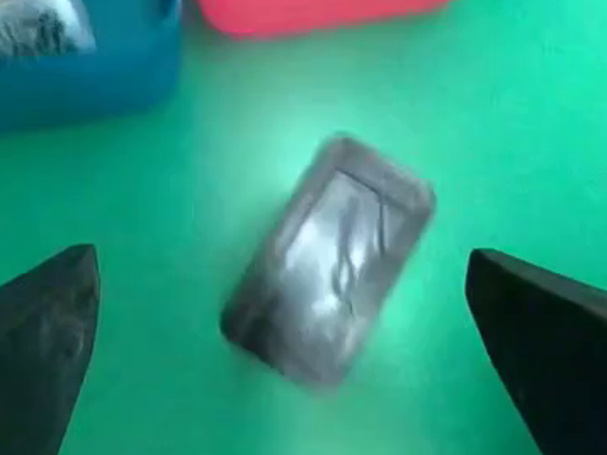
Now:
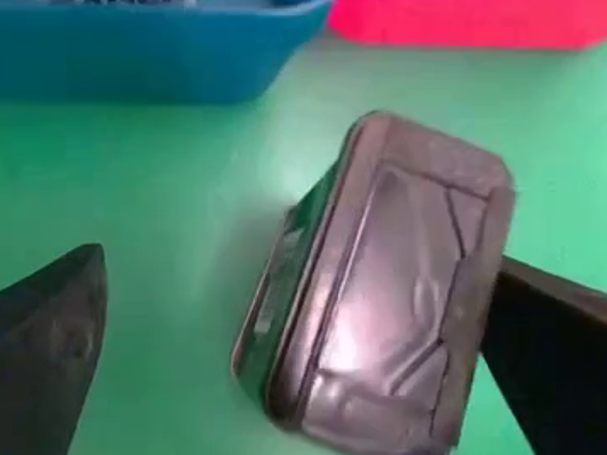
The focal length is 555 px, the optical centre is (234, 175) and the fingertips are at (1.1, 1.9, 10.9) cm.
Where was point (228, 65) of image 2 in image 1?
[129, 83]
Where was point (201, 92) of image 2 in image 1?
[116, 107]
